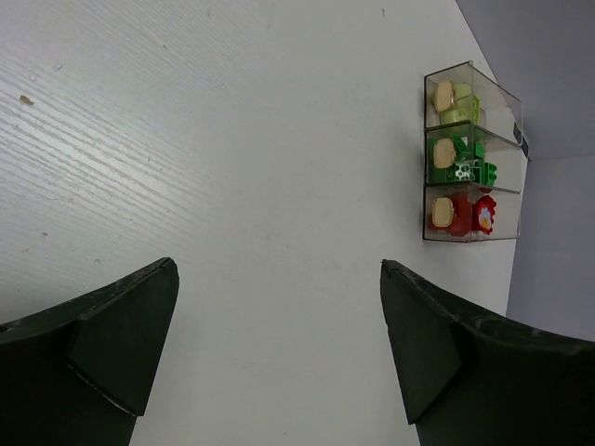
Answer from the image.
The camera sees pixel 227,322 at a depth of 12 in.
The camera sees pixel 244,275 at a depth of 12 in.
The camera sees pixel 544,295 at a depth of 30 in.
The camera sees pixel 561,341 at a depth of 3 in.
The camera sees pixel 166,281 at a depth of 5 in.
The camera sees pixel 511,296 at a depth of 32 in.
